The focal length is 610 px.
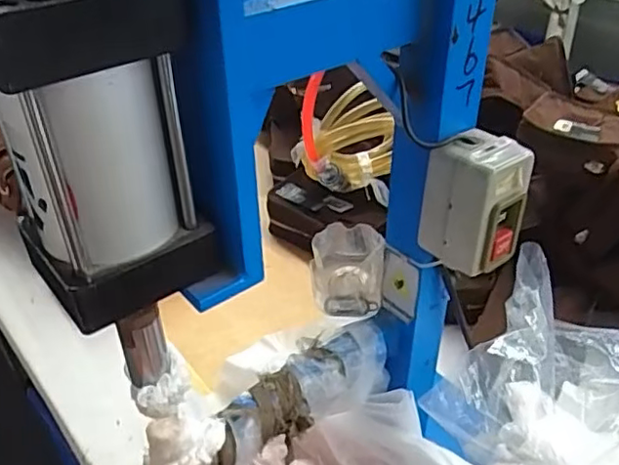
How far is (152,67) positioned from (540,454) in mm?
453

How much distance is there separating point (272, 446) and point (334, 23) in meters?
0.435

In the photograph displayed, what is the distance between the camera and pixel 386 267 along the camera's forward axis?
19.41 inches

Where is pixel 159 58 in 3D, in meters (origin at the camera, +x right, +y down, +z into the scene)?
(-0.059, -0.068, 0.241)

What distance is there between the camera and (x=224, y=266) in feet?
1.020

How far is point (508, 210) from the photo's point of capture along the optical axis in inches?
15.48

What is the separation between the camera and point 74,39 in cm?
21.8

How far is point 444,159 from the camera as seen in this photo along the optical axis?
38.2cm

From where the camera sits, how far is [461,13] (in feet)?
1.150

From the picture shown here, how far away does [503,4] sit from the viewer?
7.614 ft

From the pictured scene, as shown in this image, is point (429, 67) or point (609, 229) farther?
point (609, 229)

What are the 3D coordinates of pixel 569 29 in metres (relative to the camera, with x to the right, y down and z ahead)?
(1.020, -0.794, 2.409)

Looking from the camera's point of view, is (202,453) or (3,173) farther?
(3,173)

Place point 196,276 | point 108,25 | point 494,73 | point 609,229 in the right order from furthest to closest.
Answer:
point 494,73 → point 609,229 → point 196,276 → point 108,25

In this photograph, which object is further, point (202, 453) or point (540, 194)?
point (540, 194)

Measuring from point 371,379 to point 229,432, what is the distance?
0.132 meters

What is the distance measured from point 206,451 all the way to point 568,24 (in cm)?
241.0

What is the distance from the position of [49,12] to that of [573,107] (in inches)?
29.66

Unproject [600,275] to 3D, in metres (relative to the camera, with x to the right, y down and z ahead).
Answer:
(0.346, 0.052, 0.730)

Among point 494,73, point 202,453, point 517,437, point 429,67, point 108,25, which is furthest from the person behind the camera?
point 494,73

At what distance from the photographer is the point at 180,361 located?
367 millimetres

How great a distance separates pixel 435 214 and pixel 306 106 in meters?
0.161

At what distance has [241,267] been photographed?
0.311 meters
